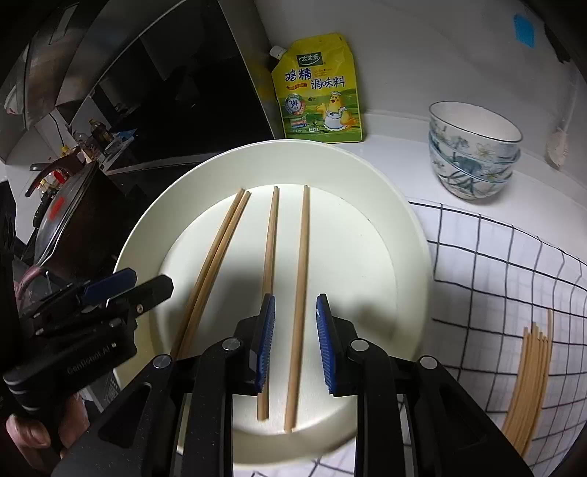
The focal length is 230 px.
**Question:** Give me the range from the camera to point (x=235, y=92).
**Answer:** 253 millimetres.

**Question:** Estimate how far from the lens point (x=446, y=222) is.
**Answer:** 196 millimetres.

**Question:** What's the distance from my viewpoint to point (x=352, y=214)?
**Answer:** 217 millimetres.

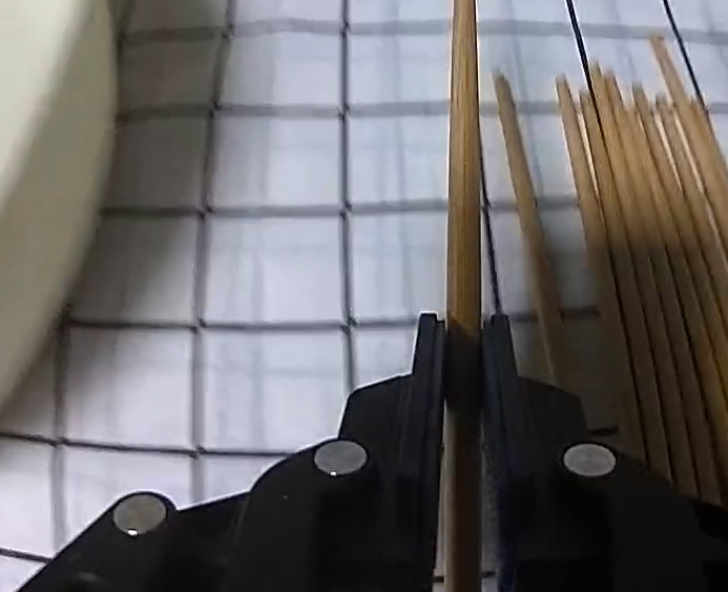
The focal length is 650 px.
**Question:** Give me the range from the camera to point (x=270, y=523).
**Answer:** 71 millimetres.

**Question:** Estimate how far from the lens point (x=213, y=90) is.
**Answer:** 226 millimetres.

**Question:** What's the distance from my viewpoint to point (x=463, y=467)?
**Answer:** 123 millimetres.

